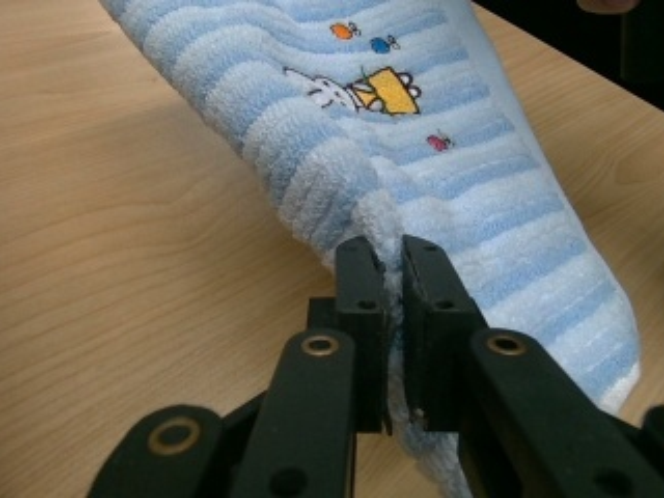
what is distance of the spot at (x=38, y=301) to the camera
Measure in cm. 17.0 cm
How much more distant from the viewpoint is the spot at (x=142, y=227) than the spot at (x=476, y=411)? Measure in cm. 12.7 cm
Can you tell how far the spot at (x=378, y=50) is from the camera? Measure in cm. 18.5 cm
